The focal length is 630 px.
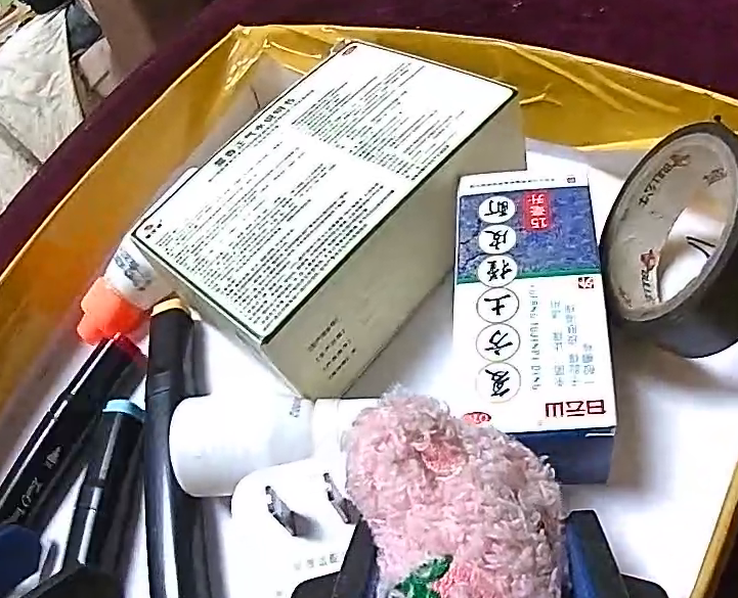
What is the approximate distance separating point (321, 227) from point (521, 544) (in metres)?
0.092

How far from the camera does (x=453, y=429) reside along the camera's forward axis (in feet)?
0.365

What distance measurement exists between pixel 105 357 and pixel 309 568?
110mm

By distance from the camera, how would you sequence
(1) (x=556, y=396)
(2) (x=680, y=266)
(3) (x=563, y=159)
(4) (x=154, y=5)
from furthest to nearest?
(4) (x=154, y=5) > (3) (x=563, y=159) > (2) (x=680, y=266) > (1) (x=556, y=396)

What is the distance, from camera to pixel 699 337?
0.125 meters

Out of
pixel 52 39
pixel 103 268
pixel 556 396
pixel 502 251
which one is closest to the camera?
pixel 556 396

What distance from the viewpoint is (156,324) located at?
0.197 m

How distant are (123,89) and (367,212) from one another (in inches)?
9.83

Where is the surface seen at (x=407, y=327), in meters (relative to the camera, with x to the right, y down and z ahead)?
(0.011, 0.008, 0.182)

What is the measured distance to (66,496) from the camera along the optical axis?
0.180 metres

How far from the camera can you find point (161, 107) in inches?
9.01

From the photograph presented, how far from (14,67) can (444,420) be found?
68.42 inches

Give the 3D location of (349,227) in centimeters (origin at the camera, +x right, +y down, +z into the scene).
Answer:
(-0.5, -1.8, 15.4)

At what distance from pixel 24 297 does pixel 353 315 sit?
129mm

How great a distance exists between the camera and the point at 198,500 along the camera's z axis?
0.162 metres

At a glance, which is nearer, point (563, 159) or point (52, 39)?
point (563, 159)

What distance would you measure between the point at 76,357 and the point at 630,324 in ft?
0.619

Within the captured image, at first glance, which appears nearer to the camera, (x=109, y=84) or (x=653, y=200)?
(x=653, y=200)

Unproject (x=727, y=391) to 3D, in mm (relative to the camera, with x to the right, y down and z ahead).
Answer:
(92, 23, 142)

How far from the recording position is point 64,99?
1.455m

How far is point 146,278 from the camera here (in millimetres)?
201

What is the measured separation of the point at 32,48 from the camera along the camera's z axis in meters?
1.395

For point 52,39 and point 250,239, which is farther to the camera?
point 52,39
